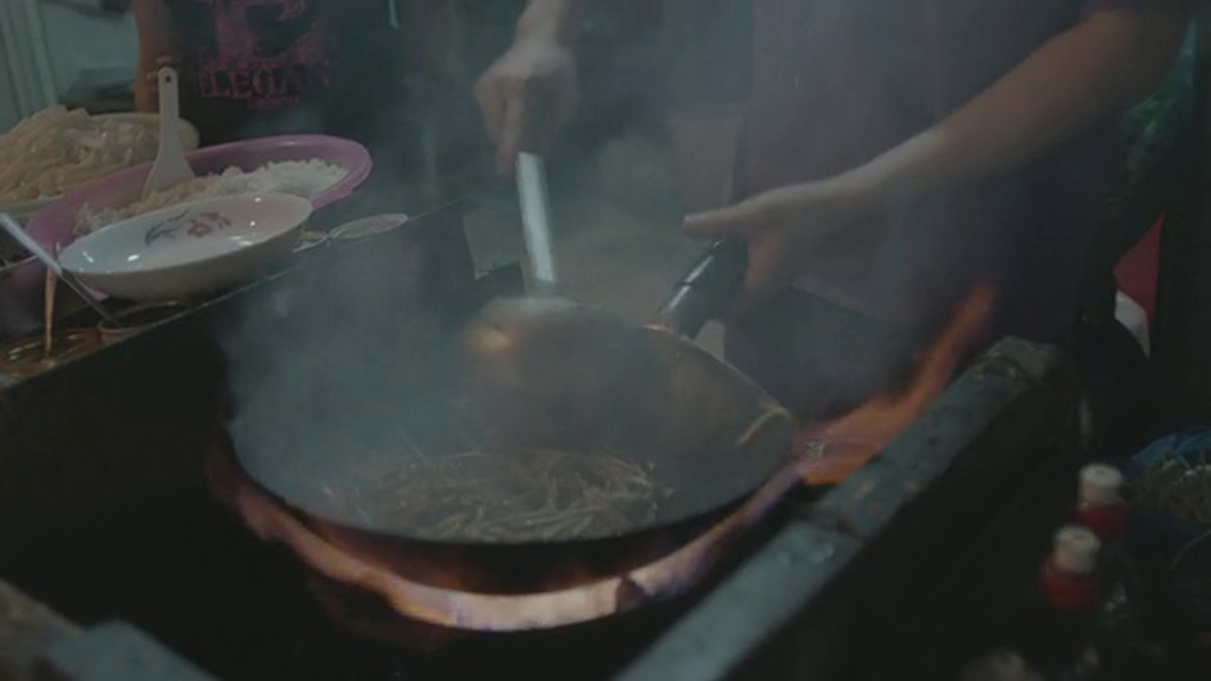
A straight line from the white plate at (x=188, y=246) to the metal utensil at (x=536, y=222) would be 0.3 metres long.
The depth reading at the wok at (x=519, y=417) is 1.2 metres.
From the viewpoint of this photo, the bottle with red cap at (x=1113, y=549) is 1.1 metres away.
